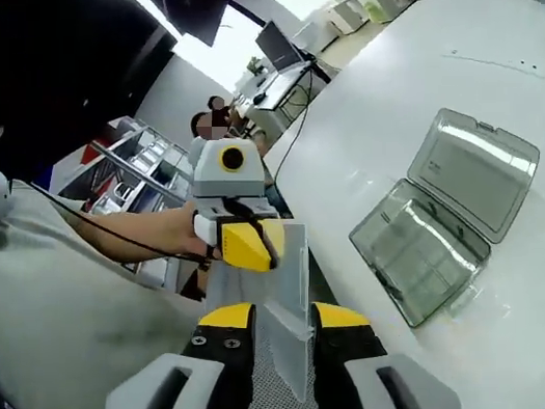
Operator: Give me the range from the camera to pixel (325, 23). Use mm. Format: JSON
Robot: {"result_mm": 3182}
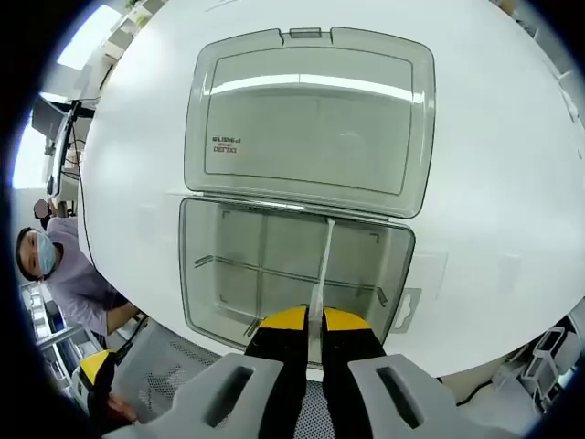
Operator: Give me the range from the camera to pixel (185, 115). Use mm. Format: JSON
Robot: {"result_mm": 167}
